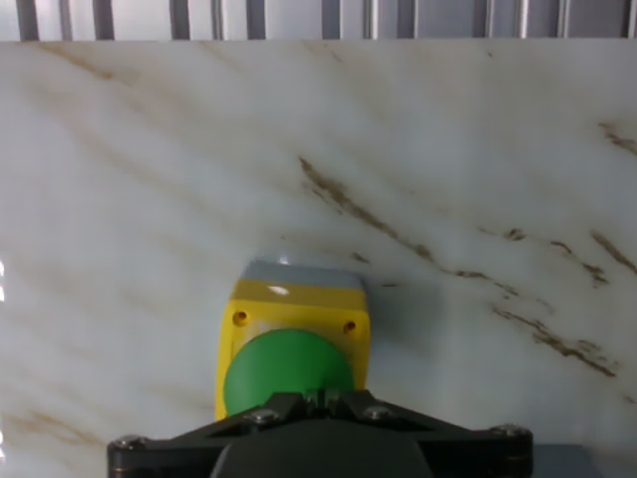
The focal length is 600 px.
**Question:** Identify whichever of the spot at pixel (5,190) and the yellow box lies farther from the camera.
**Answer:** The spot at pixel (5,190).

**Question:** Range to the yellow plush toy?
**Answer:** No yellow plush toy in view.

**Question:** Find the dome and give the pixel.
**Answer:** (275,369)

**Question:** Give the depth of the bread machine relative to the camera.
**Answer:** Not visible.

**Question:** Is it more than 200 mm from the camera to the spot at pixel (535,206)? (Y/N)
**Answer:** Y.

